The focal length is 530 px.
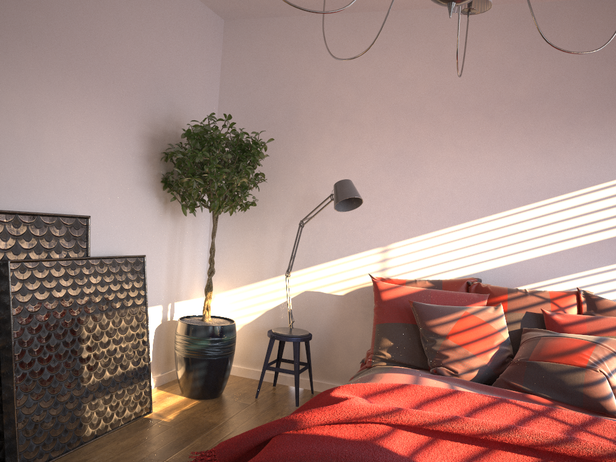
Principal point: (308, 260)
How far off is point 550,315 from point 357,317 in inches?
55.0

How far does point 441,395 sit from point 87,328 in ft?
6.31

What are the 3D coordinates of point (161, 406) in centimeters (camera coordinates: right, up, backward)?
(-98, -98, -357)

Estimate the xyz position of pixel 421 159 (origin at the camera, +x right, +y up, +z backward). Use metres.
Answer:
(0.83, 0.73, -3.88)

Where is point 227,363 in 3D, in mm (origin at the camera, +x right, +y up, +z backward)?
(-576, -731, -3789)

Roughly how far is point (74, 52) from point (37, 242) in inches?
42.7

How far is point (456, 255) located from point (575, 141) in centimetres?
108

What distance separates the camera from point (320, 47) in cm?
411

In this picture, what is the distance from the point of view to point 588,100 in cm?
350

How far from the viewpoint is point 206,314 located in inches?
152

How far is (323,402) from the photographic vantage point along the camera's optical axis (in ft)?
7.71

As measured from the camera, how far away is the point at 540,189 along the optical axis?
3.62 meters

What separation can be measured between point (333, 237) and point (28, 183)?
2151 mm

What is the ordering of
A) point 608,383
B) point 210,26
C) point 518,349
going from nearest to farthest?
point 608,383, point 518,349, point 210,26

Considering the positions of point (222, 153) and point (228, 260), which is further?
point (228, 260)

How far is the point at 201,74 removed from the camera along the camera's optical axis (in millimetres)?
4148

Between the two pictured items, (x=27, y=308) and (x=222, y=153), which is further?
(x=222, y=153)

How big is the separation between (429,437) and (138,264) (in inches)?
85.5

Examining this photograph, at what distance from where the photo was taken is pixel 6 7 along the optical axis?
2.52m

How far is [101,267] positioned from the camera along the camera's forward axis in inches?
121

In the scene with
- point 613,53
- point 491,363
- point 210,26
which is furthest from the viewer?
point 210,26

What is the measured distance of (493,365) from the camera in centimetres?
293
